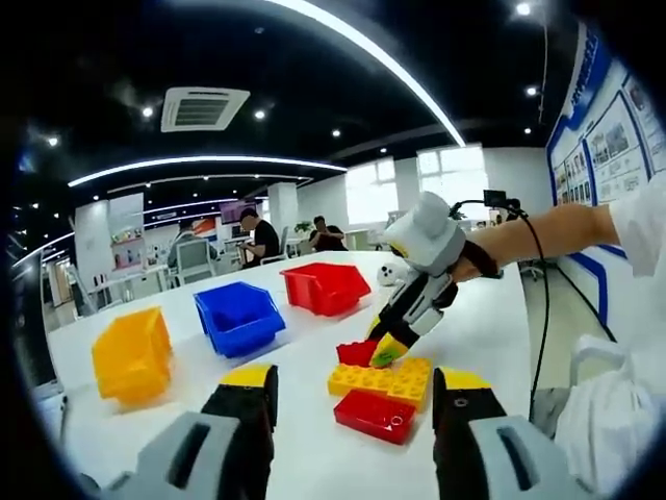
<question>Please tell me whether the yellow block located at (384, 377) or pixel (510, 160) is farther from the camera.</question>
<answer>pixel (510, 160)</answer>
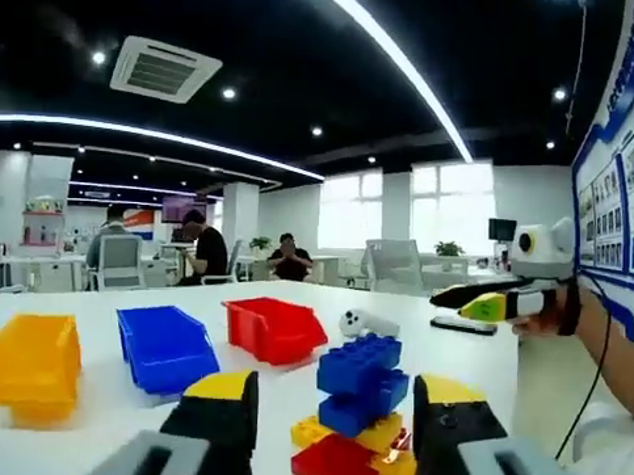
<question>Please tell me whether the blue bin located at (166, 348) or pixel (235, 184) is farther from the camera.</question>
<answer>pixel (235, 184)</answer>
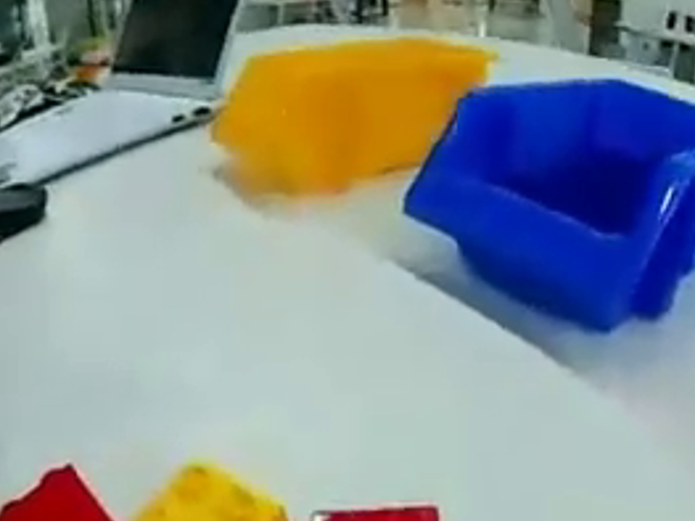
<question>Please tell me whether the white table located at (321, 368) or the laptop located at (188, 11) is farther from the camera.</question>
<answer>the laptop</answer>
